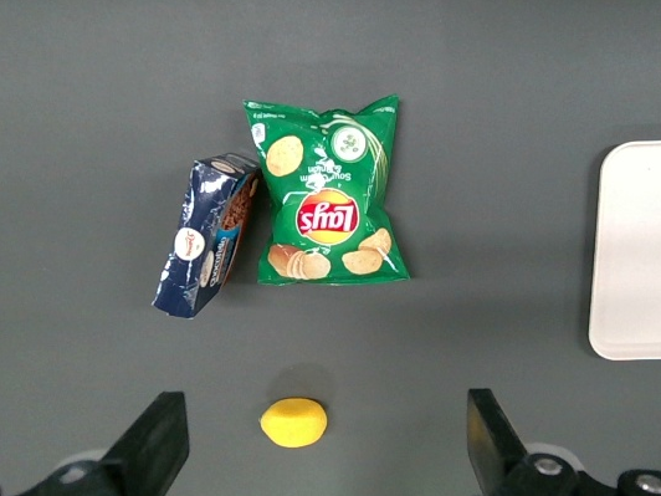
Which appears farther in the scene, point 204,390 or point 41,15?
point 204,390

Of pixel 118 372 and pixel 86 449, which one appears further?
pixel 86 449

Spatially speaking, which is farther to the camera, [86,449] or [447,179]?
[86,449]

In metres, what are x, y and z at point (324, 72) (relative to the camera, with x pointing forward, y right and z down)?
(0.511, -0.006, -0.187)

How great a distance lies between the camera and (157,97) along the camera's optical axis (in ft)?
1.731

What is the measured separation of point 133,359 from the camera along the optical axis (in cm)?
61.2

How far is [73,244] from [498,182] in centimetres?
49.4

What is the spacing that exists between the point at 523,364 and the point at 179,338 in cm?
42.4

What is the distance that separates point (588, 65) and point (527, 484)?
20.60 inches

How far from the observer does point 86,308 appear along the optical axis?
1.958 ft

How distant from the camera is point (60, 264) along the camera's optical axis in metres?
0.584

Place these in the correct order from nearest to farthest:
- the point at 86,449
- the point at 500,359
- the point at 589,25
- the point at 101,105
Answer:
the point at 589,25 → the point at 101,105 → the point at 500,359 → the point at 86,449

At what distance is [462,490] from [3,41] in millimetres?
777

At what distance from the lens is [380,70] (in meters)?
0.506

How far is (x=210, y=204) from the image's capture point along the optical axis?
0.444 meters

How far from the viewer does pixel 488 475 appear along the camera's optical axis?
0.117m

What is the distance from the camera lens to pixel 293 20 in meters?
0.500

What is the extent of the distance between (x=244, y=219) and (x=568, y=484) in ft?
1.508

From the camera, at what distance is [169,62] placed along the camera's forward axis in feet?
1.700

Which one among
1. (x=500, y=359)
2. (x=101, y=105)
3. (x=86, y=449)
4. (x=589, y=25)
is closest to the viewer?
(x=589, y=25)

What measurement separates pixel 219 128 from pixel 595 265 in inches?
17.92

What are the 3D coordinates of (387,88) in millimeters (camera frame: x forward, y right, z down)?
(510, 61, -171)

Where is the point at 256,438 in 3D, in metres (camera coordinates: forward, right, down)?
(0.632, -0.095, 0.245)
